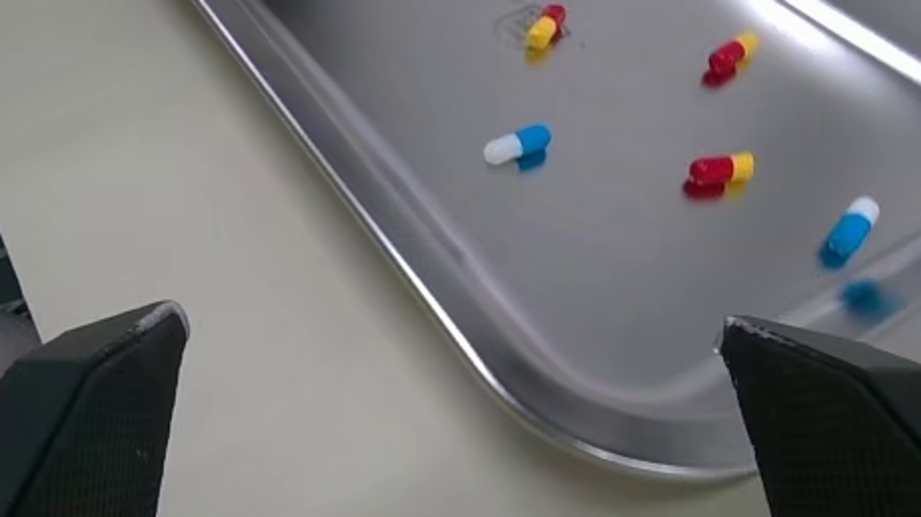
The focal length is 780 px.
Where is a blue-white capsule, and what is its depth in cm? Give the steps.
Pixel: (530, 138)
Edges: (484, 155), (550, 133)
Span in pixels = √((550 - 484)² + (155 - 133)²) = 70 px
Actual span ≈ 2.0 cm
Depth = focal length · actual span / span in pixels = 780 · 2.0 / 70 = 22.3 cm
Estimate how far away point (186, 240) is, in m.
0.213
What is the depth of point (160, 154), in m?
0.233
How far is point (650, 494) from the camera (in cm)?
16.6
